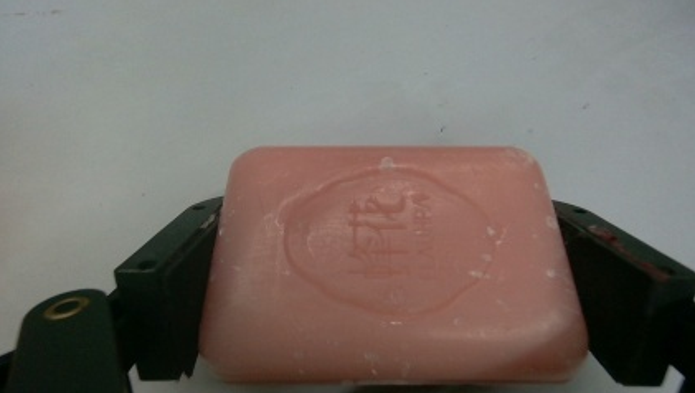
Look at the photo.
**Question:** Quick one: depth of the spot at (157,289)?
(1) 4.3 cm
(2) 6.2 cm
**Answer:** 2

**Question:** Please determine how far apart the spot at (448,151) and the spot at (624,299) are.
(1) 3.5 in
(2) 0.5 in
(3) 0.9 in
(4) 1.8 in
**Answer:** 4

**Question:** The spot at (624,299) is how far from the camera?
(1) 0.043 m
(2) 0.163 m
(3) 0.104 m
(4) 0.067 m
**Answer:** 4

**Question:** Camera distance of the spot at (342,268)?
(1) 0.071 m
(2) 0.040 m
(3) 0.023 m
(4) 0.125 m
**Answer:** 1

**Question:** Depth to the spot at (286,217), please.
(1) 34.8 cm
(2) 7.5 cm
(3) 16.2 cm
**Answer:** 2

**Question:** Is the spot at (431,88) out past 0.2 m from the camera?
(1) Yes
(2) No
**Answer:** 2

